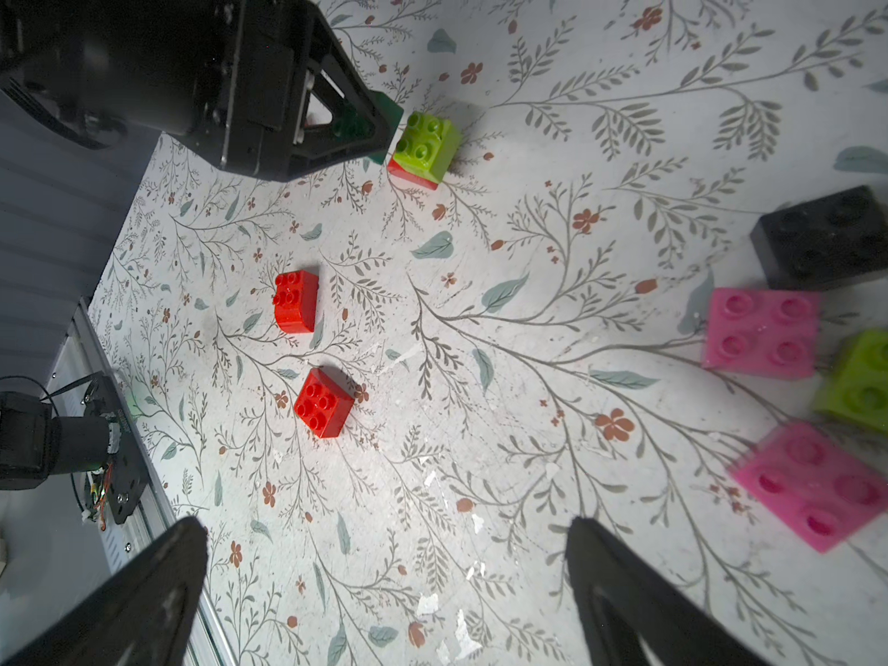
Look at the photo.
If the pink square brick at x=760, y=324 and the lime green studded brick at x=430, y=140 swapped places, on which side of the lime green studded brick at x=430, y=140 would the pink square brick at x=760, y=324 then be in the image, left or right?
a) right
b) left
Answer: b)
To keep a tool well away from the pink square brick at x=760, y=324, on which side of the lime green studded brick at x=430, y=140 should it wait, right or left in the image?
a) left
b) right
Answer: a)
